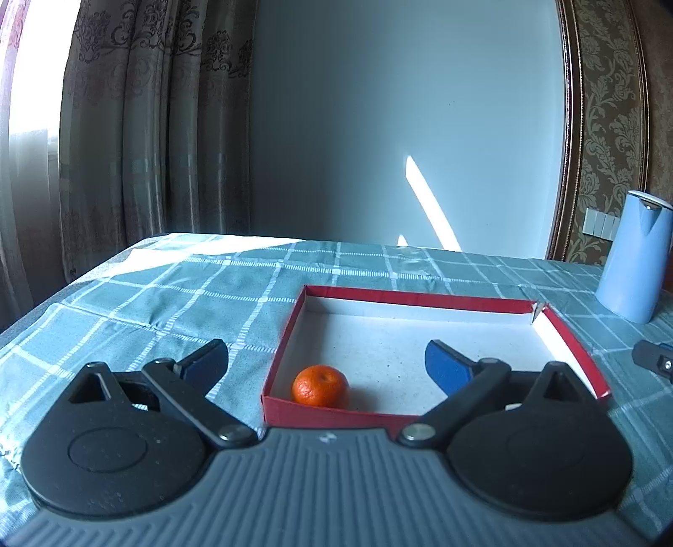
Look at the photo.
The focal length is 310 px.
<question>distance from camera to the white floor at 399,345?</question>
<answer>320 millimeters.</answer>
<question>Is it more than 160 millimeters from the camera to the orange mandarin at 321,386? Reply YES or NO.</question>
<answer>YES.</answer>
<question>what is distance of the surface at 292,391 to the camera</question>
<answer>223 millimeters.</answer>
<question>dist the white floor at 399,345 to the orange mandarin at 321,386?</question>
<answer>131 millimeters.</answer>
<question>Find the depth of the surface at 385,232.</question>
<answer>1194 millimeters.</answer>
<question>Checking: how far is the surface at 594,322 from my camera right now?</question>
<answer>363 millimeters.</answer>
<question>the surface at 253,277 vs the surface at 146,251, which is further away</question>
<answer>The surface at 146,251.</answer>
